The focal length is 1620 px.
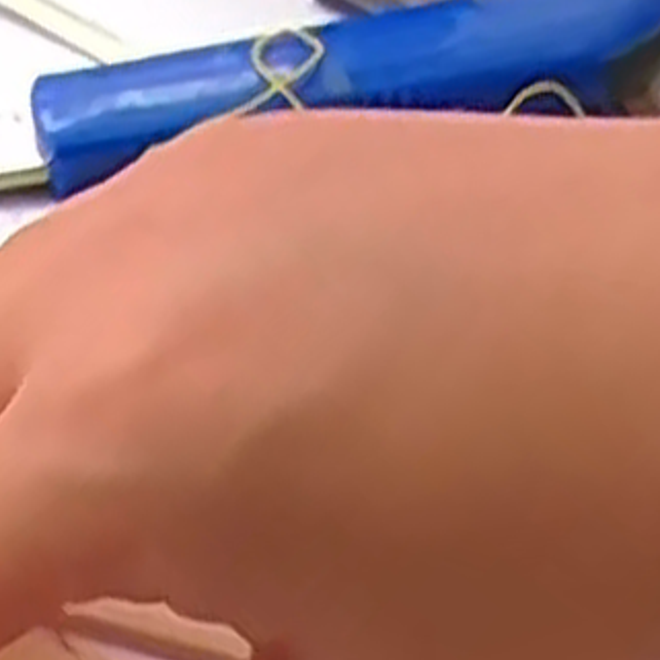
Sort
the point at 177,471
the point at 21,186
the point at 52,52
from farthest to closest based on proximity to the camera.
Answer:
the point at 52,52, the point at 21,186, the point at 177,471

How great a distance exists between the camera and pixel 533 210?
17.6 cm

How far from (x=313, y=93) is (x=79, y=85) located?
0.05 metres

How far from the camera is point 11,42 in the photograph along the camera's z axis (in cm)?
38.6

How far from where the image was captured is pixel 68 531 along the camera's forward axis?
0.16 meters

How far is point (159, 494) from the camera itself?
0.16 metres

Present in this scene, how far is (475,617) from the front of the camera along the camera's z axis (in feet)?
0.55

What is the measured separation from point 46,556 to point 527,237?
60 mm

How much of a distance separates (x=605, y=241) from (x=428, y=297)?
0.071 ft

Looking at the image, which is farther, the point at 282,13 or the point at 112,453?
the point at 282,13

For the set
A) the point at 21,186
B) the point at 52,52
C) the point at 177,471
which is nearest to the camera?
the point at 177,471

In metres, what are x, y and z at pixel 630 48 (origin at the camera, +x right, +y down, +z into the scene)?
(0.061, -0.057, 0.348)

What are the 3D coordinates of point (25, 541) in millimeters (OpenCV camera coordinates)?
(-32, 22, 166)

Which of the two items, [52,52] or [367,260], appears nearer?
[367,260]

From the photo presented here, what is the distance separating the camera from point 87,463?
0.531ft

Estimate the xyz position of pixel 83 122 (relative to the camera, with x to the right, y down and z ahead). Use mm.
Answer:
(-49, -41, 325)

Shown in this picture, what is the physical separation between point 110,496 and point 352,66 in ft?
0.62

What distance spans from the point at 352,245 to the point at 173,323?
0.02m

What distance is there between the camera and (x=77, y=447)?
0.16 meters

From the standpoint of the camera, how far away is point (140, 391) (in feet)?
0.53

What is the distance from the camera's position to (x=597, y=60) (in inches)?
13.48

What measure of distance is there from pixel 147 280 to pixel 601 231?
0.05 m
